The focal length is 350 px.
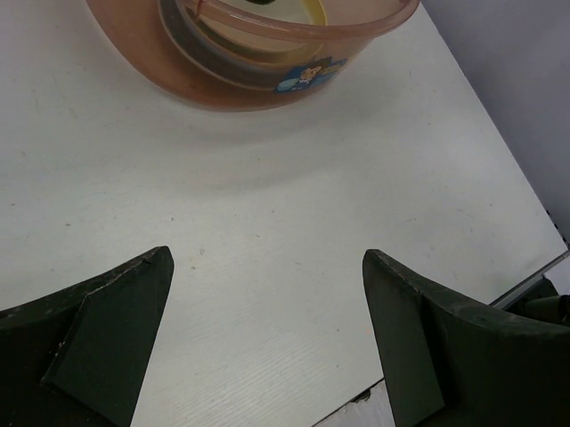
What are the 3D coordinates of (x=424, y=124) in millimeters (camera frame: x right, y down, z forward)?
(250, -157, 594)

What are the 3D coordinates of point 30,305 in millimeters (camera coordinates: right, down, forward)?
(-62, 22, 86)

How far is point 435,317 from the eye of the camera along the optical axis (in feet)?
0.264

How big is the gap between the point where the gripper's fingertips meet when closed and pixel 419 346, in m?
0.075

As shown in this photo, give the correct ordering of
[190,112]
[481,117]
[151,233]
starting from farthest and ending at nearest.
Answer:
1. [481,117]
2. [190,112]
3. [151,233]

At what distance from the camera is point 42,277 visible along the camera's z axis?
0.982 ft

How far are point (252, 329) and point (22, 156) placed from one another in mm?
277

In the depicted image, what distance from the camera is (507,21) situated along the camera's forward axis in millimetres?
683

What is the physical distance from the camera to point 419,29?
2.300 ft

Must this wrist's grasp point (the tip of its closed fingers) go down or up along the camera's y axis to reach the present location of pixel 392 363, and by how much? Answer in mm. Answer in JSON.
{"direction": "down", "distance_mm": 30}

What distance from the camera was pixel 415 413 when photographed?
0.304 feet

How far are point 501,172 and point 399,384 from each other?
671mm

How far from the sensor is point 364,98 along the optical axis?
55.6 centimetres

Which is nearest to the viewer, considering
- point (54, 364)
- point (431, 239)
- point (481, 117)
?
point (54, 364)

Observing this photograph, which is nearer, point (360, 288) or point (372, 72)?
point (360, 288)

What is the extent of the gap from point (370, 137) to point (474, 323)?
49.0 centimetres

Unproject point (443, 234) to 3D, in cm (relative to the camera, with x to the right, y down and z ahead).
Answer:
(24.6, 2.6, 51.9)

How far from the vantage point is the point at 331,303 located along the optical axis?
403 millimetres

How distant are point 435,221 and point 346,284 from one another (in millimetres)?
198

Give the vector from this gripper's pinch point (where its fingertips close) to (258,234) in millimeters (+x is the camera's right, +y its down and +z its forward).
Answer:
(-17, 3, 247)

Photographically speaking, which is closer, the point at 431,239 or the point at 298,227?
the point at 298,227

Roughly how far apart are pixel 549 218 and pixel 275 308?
2.124 feet

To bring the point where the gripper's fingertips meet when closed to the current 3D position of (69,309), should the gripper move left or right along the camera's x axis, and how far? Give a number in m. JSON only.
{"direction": "left", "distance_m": 0.044}

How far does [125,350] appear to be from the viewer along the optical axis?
10.8 cm

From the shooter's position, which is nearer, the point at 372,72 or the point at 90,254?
the point at 90,254

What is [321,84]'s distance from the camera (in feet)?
1.543

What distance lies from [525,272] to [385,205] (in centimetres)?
28.6
